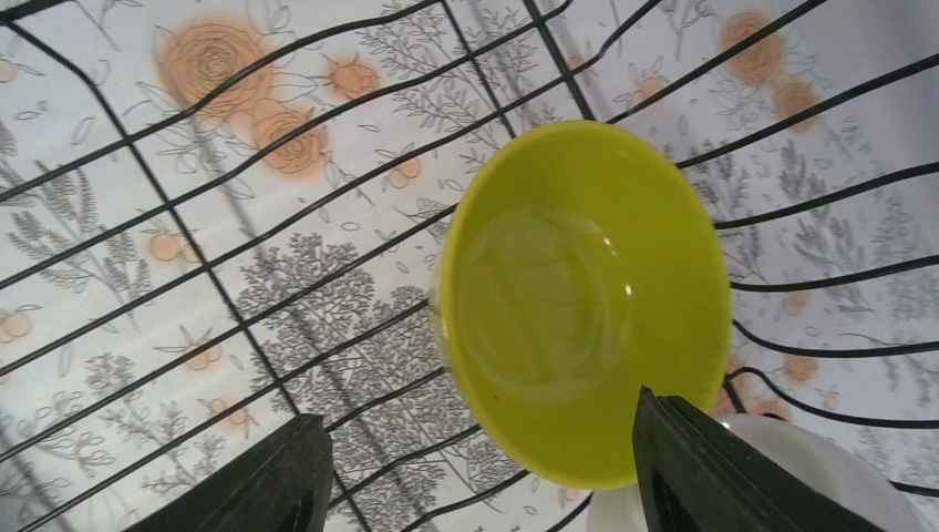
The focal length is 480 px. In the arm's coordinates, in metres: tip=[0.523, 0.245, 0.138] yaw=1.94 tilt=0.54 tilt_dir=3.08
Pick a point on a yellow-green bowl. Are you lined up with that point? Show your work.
Yellow-green bowl: pixel (581, 296)
Going straight down, the gripper lands at: (419, 358)
Gap right in the image ~ 0.075 m
Gap up in the image ~ 0.027 m
Image right, in the arm's axes = (cos(yaw), sin(yaw)) = (cos(1.94), sin(1.94)) = (-0.361, 0.933)
Image up, in the arm's axes = (-sin(yaw), cos(yaw)) = (-0.933, -0.361)
Move = gap right * image right + gap up * image up = 0.075 * (-0.361, 0.933) + 0.027 * (-0.933, -0.361) = (-0.052, 0.060) m
New position = tip + move = (0.523, 0.245) + (-0.052, 0.060) = (0.471, 0.305) m
Distance to move = sqrt((-0.052)**2 + 0.060**2) = 0.079 m
Lined up (within 0.02 m)? 0.079 >= 0.02, so no
